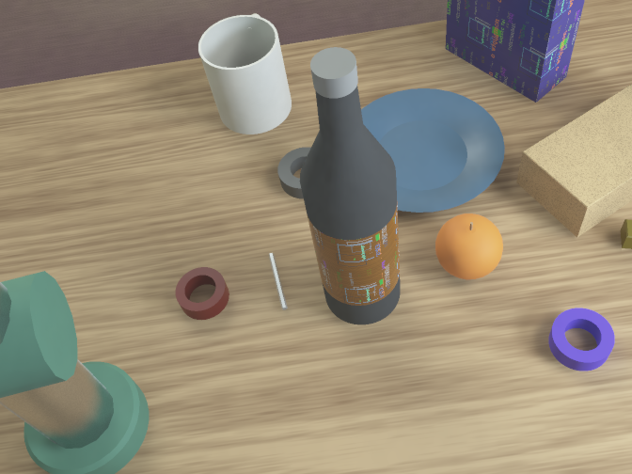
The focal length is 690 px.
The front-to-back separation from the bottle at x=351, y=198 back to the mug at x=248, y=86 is 25.7 centimeters.
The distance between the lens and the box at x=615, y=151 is 69.3 centimeters.
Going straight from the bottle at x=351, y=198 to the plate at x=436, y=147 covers 30.0 centimeters.
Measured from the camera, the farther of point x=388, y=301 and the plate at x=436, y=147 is the plate at x=436, y=147.
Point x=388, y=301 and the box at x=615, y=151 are 27.7 centimeters apart.
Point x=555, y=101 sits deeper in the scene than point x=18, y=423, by 14.7 centimeters.
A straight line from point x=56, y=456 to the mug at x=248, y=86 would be 42.2 centimeters long.
